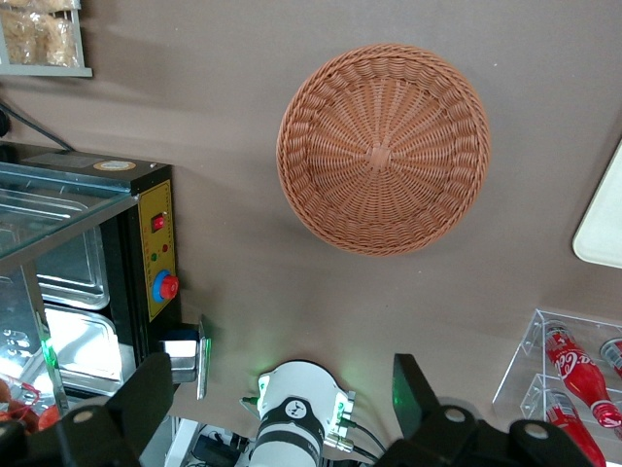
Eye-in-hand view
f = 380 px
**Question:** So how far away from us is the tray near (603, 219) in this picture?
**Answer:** 55.6cm.

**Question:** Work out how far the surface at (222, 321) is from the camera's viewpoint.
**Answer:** 75.7cm.

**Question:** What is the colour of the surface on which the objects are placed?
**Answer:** Greyish-brown

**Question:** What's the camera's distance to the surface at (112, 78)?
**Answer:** 60.0cm.

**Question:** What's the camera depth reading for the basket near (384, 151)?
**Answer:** 56.5cm.

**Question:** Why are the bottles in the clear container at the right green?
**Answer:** The bottles in the clear container are not green; they are red.

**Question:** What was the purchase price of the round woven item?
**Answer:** The photo does not show what the round woven item cost, so its price cannot be determined.

